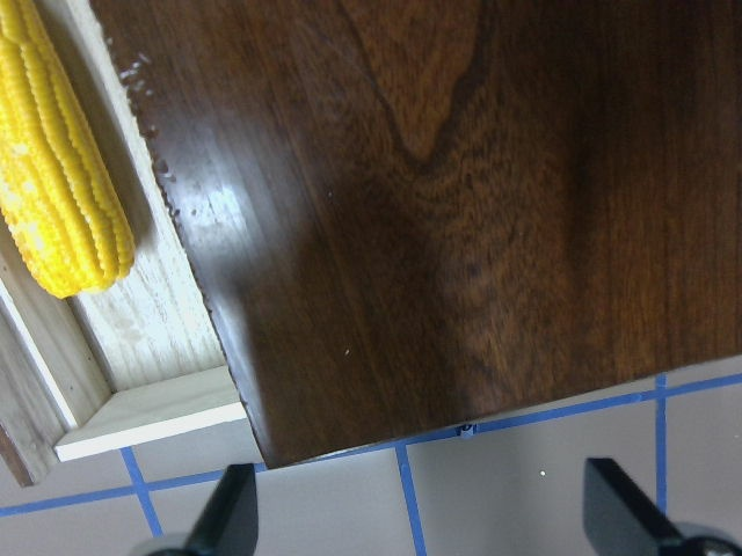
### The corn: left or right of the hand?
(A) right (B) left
B

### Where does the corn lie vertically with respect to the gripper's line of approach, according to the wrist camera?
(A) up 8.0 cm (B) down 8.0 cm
A

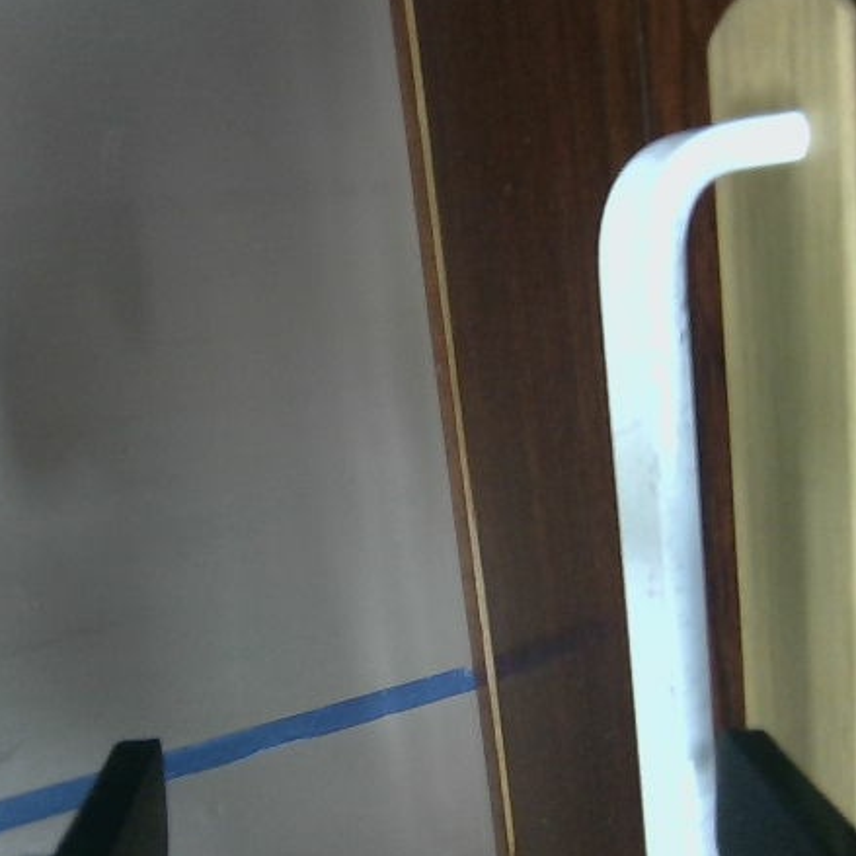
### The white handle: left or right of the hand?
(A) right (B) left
A

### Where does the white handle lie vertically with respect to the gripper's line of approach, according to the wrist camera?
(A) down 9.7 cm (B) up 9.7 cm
B

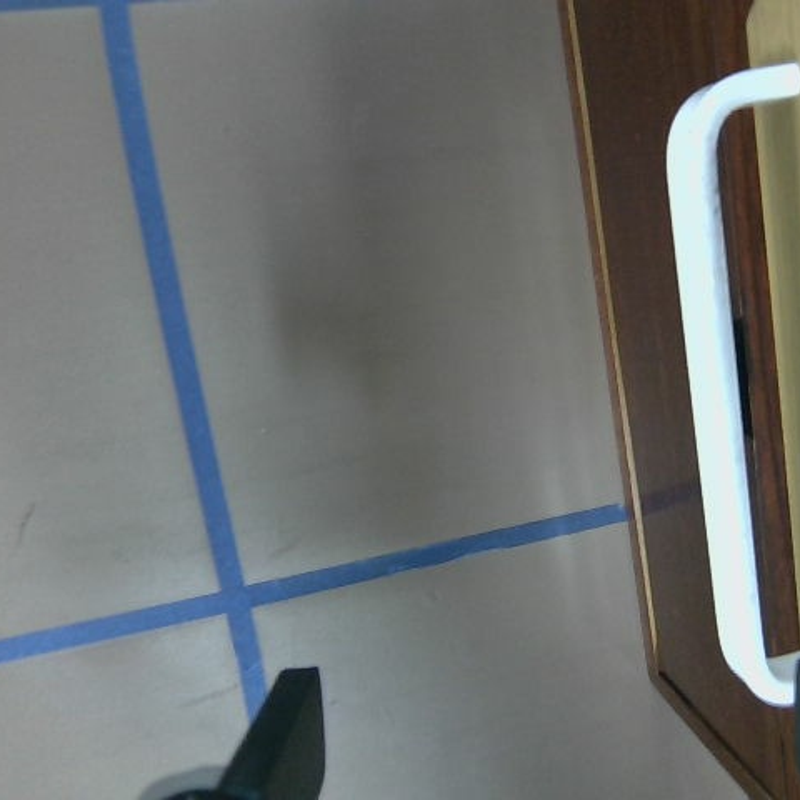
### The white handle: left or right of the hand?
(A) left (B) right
B

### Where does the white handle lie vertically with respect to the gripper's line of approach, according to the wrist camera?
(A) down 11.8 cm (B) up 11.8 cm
B

